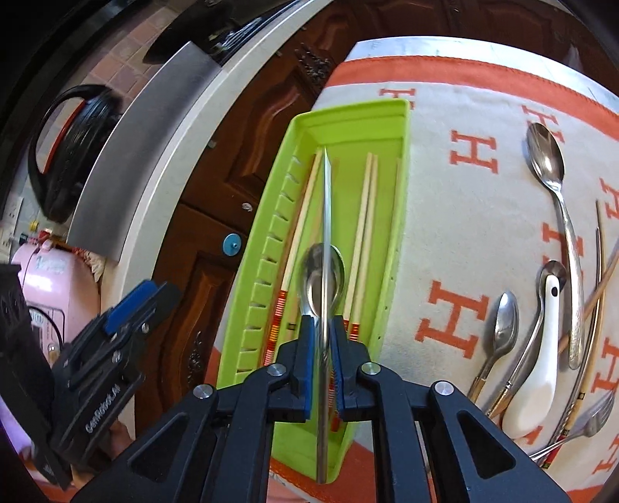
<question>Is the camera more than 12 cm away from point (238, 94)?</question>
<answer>Yep.</answer>
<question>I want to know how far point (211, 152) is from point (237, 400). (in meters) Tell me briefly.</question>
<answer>A string stretched from point (211, 152) to point (237, 400) would measure 0.331 m.</answer>
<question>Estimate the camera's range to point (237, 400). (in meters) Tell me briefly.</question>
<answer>The z-distance from the camera to point (237, 400) is 0.063 m.</answer>
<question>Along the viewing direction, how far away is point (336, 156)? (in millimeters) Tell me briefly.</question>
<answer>The z-distance from the camera to point (336, 156) is 227 mm.</answer>
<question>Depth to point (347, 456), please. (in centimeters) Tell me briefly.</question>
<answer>In this image, the depth of point (347, 456) is roughly 14.8 cm.</answer>
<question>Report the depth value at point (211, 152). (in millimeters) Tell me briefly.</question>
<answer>The camera is separated from point (211, 152) by 287 mm.</answer>
